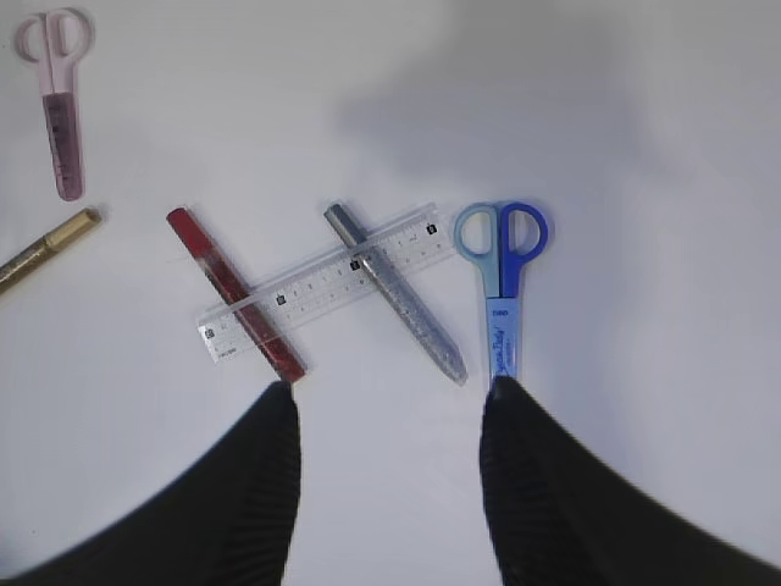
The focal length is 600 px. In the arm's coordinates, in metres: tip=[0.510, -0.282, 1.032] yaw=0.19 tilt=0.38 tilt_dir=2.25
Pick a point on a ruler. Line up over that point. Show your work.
Ruler: pixel (320, 285)
Spot straight below the gripper: (453, 273)
Error right in the picture ≈ -0.079 m
Error up in the picture ≈ -0.006 m
Picture right, in the arm's axes = (cos(yaw), sin(yaw)) = (cos(0.19), sin(0.19)) = (0.982, 0.189)
Picture up, in the arm's axes = (-sin(yaw), cos(yaw)) = (-0.189, 0.982)
Move = error right * picture right + error up * picture up = -0.079 * (0.982, 0.189) + (-0.006) * (-0.189, 0.982) = (-0.076, -0.021) m
Goal = tip + move = (0.510, -0.282) + (-0.076, -0.021) = (0.434, -0.303) m
Distance to move = sqrt((-0.076)^2 + (-0.021)^2) = 0.079 m
Lined up already (within 0.02 m)? 0.079 >= 0.02, so no
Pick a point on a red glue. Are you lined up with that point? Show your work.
Red glue: pixel (233, 292)
Spot straight below the gripper: (453, 273)
Error right in the picture ≈ -0.135 m
Error up in the picture ≈ -0.012 m
Picture right, in the arm's axes = (cos(yaw), sin(yaw)) = (cos(0.19), sin(0.19)) = (0.982, 0.189)
Picture up, in the arm's axes = (-sin(yaw), cos(yaw)) = (-0.189, 0.982)
Move = error right * picture right + error up * picture up = -0.135 * (0.982, 0.189) + (-0.012) * (-0.189, 0.982) = (-0.130, -0.037) m
Goal = tip + move = (0.510, -0.282) + (-0.130, -0.037) = (0.380, -0.319) m
Distance to move = sqrt((-0.130)^2 + (-0.037)^2) = 0.135 m
Lined up (within 0.02 m)? 0.135 >= 0.02, so no
